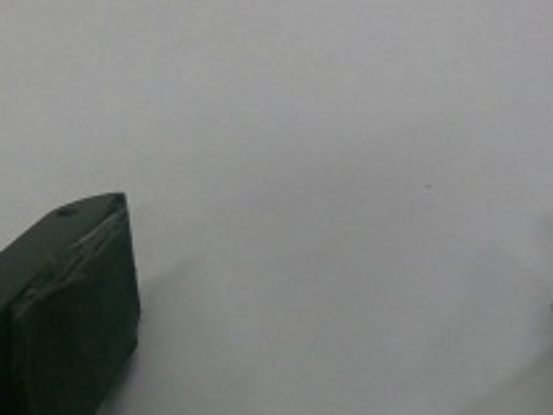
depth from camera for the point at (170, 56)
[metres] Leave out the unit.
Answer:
0.15
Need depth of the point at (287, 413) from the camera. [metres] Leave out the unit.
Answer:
0.09
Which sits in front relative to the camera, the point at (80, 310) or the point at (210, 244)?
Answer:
point at (80, 310)
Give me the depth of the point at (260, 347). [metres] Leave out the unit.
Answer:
0.10
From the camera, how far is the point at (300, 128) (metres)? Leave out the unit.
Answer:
0.13
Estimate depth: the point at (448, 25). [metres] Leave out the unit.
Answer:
0.15
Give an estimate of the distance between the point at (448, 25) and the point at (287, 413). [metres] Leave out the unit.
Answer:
0.11
